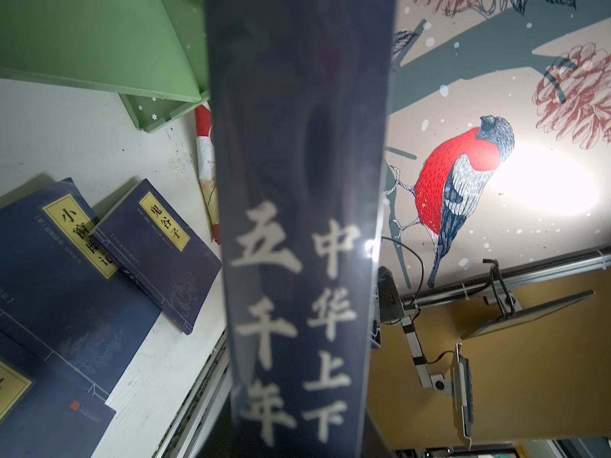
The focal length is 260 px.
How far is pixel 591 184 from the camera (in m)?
0.645

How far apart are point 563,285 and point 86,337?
108.3 cm

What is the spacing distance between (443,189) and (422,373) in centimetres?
51.8

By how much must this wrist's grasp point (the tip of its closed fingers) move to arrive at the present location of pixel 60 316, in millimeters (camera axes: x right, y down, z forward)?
(-225, 28, 138)

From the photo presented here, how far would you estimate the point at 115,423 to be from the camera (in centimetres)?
26.0

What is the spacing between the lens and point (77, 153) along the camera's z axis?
29.9 centimetres

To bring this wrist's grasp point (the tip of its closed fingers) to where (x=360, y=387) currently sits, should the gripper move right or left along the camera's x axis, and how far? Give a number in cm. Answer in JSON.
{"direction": "right", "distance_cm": 1.9}

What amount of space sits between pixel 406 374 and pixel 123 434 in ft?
3.425

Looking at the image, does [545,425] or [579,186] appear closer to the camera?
[579,186]

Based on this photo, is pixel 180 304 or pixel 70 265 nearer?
pixel 70 265

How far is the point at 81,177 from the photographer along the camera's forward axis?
29.5cm

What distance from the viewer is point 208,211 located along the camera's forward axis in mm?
513

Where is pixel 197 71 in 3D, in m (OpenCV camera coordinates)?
(-0.159, -0.216, 0.365)

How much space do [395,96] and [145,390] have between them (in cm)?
71.1

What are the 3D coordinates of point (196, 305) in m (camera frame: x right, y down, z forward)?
(-0.170, 0.111, 0.394)

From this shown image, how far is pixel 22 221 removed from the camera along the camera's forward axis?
0.224 meters

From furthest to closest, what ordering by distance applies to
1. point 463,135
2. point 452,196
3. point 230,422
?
1. point 452,196
2. point 463,135
3. point 230,422

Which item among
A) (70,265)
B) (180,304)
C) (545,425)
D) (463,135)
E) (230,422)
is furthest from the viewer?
(545,425)

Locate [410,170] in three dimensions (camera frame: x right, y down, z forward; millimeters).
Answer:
(273, -143, 688)

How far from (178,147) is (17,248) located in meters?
0.316

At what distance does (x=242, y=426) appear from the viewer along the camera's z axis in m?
0.061

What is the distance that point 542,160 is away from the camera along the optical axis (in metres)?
0.638

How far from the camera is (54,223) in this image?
0.809 feet

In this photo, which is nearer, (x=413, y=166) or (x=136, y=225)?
(x=136, y=225)

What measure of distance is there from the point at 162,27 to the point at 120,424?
446mm

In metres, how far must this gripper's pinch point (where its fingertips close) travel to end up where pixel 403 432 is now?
1.379

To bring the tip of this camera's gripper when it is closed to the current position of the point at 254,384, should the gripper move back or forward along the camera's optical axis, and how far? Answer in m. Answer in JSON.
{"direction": "back", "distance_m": 0.036}
